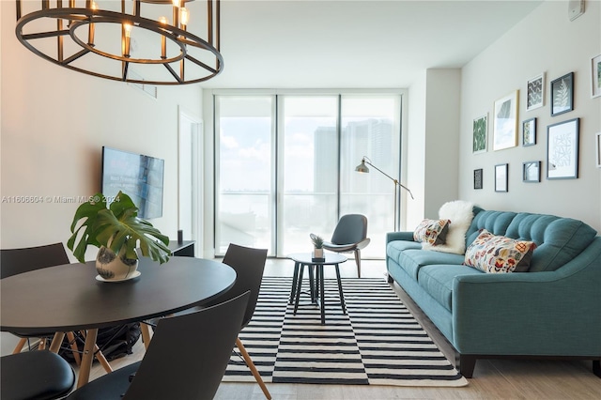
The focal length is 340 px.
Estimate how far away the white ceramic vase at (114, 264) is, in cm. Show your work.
Opposite edges: (95, 264), (137, 264)
Actual span ≈ 18.7 cm
Span in pixels = 137 − 95 = 42 px
Distance = focal length × actual span / span in pixels = 340 × 18.7 / 42 = 151.4 cm
